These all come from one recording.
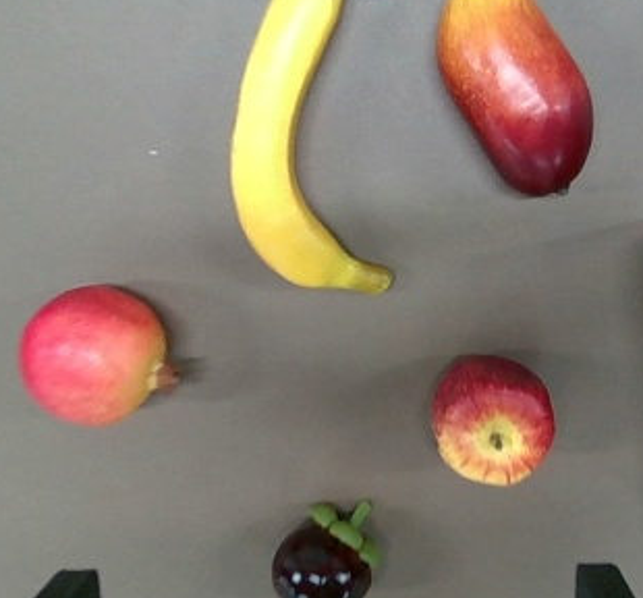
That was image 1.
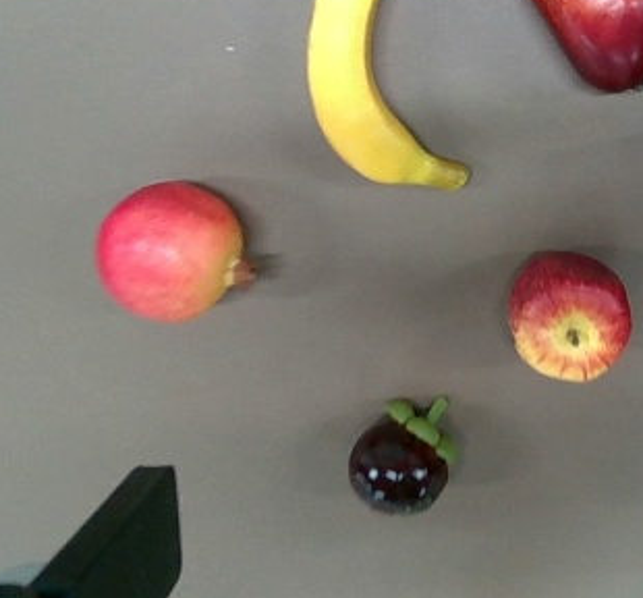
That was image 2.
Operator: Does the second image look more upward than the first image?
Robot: no
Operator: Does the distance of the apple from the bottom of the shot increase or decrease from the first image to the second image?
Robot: increase
